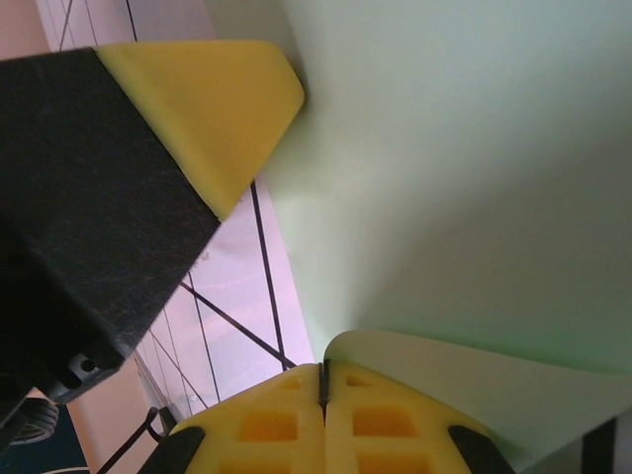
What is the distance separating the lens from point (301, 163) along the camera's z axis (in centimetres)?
10.2

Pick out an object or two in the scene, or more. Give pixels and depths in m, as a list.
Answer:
- sheet (445,176): 0.067 m

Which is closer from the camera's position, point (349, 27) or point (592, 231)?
point (592, 231)

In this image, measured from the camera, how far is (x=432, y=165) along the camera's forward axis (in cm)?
6.9

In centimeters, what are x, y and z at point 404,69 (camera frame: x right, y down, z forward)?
(1.5, -2.9, 6.8)

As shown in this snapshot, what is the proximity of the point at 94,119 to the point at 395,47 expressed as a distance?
0.174 feet

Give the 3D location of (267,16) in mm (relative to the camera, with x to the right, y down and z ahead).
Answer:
(-12, -55, 97)

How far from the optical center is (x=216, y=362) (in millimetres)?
224

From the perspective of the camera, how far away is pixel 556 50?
1.93 inches

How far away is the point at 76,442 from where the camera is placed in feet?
2.034

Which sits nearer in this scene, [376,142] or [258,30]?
[376,142]

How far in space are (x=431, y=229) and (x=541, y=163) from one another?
23mm

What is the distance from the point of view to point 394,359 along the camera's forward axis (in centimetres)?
8.3

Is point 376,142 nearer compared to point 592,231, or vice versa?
point 592,231

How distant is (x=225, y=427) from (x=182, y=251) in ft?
0.104

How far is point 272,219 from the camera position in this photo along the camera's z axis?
0.123m

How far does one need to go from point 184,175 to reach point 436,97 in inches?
1.81

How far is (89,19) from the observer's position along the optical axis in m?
0.264
